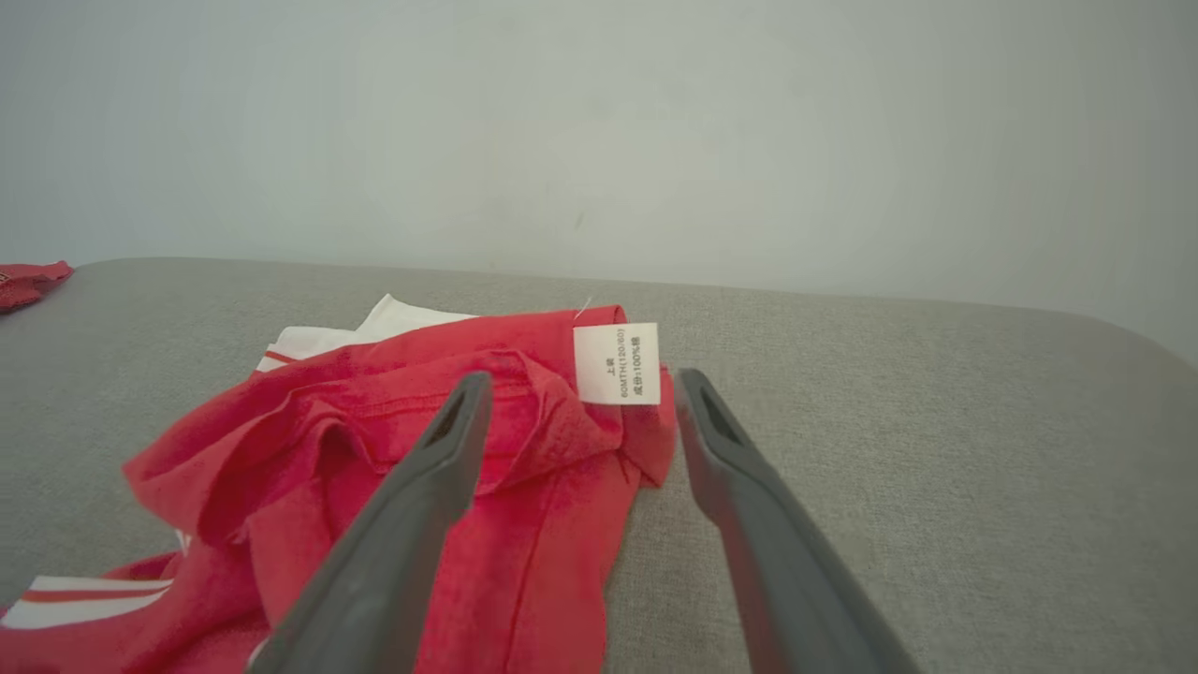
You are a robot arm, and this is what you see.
Looking at the picture, what's the actual width of the white label at (617, 363)?
Best guess: 3.1cm.
Could you estimate how far the white label at (617, 363) is from the camera?
Estimated at 15.9cm.
